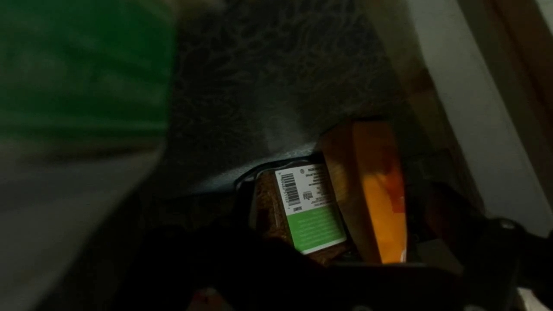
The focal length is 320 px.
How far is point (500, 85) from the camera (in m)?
0.134
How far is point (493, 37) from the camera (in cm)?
13.5
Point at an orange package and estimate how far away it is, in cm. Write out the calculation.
Pixel: (357, 144)
Opposite edges: (338, 203), (403, 184)
Span in pixels = √((403 - 338)² + (203 - 184)²) = 68 px
Physical span ≈ 4.4 cm
Distance from the camera = focal length × physical span / span in pixels = 320 × 4.4 / 68 = 20.7 cm
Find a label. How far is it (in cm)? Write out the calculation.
Pixel: (313, 218)
Opposite edges: (298, 166), (322, 248)
Span in pixels = √((322 - 298)² + (248 - 166)²) = 85 px
Physical span ≈ 6.8 cm
Distance from the camera = focal length × physical span / span in pixels = 320 × 6.8 / 85 = 25.6 cm
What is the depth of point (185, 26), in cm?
7.9
